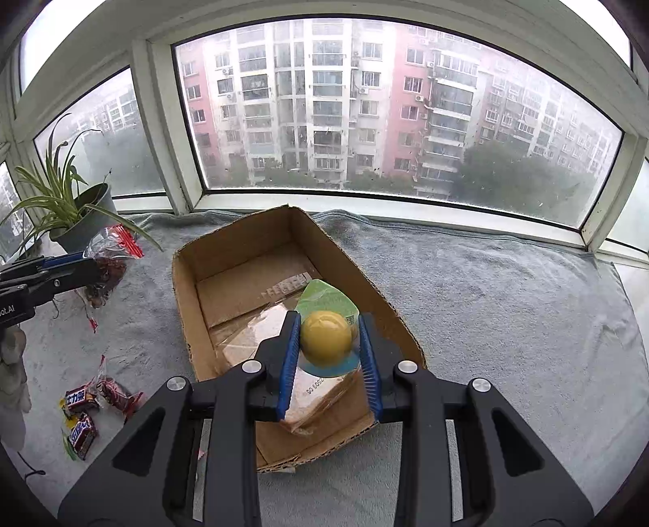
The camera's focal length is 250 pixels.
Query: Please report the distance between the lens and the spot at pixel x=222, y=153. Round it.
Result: 37cm
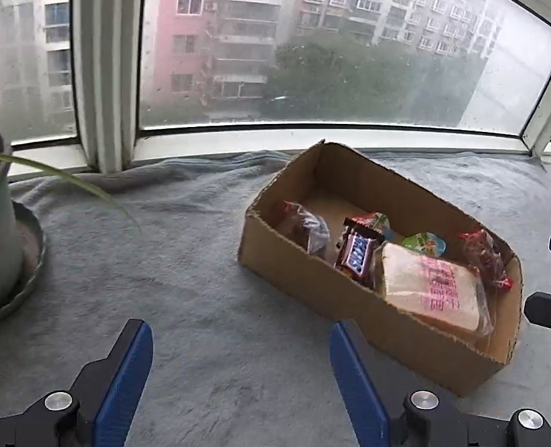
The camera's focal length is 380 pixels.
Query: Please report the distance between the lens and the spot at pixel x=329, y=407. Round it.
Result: 26cm
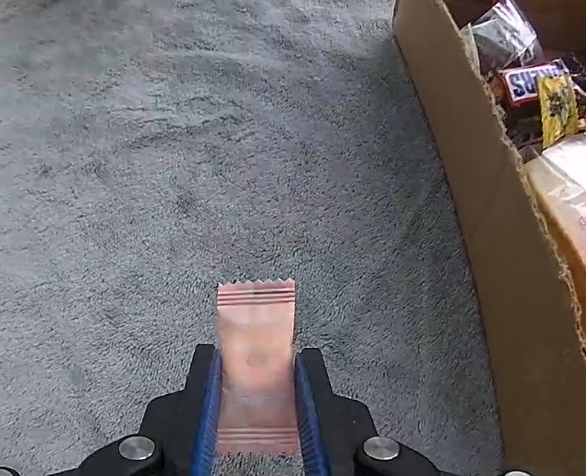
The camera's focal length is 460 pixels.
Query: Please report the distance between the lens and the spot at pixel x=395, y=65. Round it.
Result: 24cm
